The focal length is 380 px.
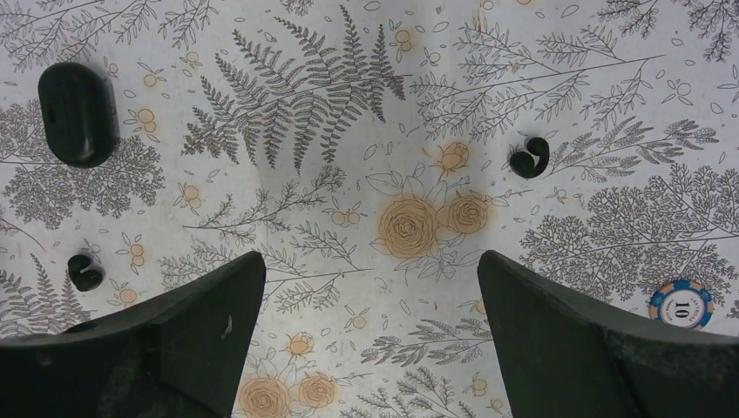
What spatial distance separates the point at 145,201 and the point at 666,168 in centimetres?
35.5

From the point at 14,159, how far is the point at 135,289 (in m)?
0.12

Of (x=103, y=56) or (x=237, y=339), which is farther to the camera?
(x=103, y=56)

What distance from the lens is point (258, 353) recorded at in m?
0.28

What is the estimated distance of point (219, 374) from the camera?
4.18 inches

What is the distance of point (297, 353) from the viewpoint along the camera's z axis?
277 mm

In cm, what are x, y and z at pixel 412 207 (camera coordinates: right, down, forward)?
(2.7, -0.4, 25.6)

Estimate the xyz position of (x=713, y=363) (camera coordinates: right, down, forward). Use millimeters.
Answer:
(43, 19, 47)

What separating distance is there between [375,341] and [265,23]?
23.0 centimetres

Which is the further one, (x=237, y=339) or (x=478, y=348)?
(x=478, y=348)

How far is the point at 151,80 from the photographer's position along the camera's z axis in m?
0.25

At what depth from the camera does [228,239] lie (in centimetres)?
26.7

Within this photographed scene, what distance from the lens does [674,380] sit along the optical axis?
53 millimetres

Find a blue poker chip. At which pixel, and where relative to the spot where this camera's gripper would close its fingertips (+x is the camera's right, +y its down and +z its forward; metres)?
(681,303), offset (0.212, 0.044, 0.106)

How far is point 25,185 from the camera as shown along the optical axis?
0.27m

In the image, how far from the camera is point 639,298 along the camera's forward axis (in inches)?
10.12

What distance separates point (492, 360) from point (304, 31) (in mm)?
260
